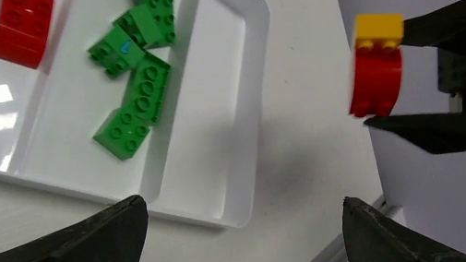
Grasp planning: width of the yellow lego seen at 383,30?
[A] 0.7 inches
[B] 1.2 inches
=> [B] 1.2 inches
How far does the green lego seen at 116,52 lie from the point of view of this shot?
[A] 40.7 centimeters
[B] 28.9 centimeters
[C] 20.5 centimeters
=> [B] 28.9 centimeters
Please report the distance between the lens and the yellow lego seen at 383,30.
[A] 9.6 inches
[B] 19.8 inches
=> [A] 9.6 inches
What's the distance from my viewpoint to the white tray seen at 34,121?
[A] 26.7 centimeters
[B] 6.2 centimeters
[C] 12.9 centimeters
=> [A] 26.7 centimeters
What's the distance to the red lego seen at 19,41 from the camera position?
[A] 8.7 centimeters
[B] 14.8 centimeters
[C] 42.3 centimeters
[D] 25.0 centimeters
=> [D] 25.0 centimeters
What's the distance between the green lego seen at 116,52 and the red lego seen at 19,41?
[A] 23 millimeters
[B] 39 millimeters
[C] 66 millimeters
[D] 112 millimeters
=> [C] 66 millimeters
